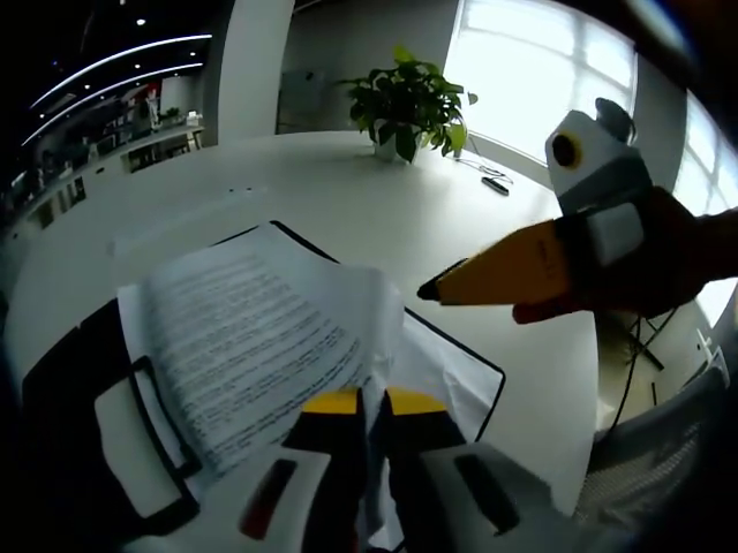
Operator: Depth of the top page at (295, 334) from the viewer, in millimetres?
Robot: 170
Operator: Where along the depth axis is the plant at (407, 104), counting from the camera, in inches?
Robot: 20.3
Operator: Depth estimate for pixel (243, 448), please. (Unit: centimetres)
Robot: 9.8
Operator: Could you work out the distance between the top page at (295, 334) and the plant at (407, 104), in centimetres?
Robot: 62.1
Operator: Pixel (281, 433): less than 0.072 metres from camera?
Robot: No.
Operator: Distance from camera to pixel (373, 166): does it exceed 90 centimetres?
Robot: No.
